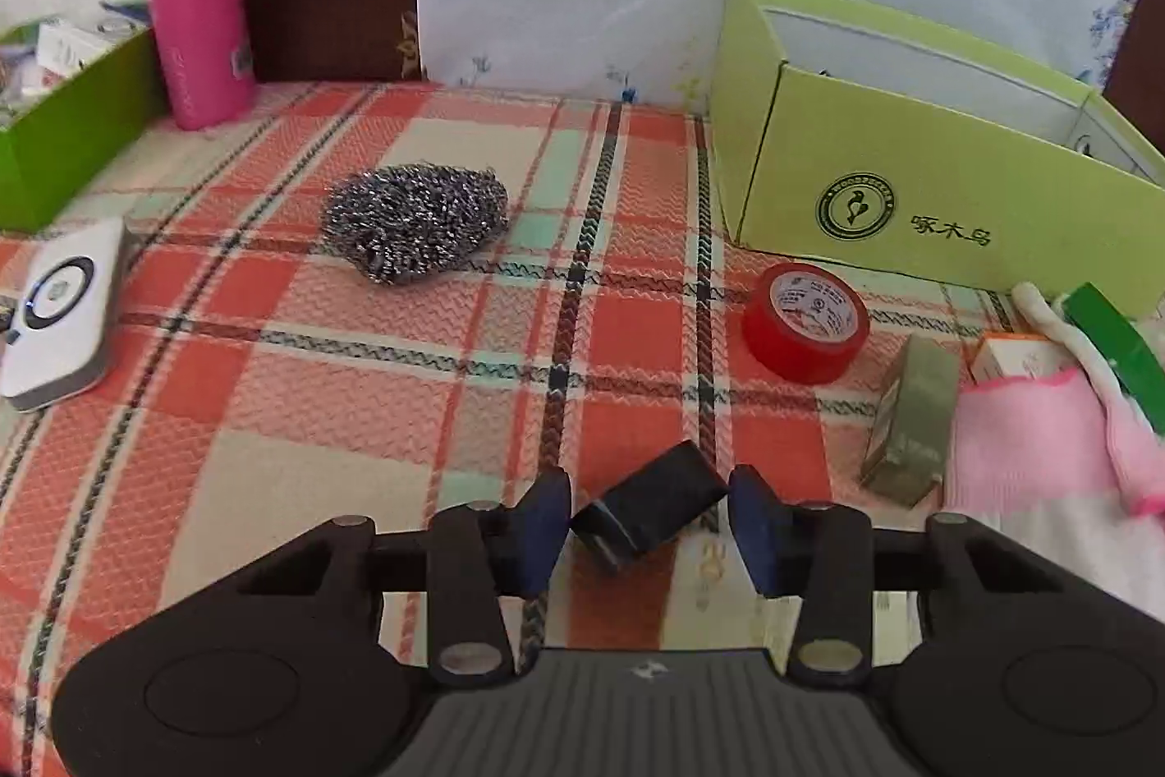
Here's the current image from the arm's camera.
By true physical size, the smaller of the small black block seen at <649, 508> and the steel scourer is the small black block.
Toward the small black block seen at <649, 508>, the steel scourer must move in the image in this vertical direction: down.
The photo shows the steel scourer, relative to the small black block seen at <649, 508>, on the left.
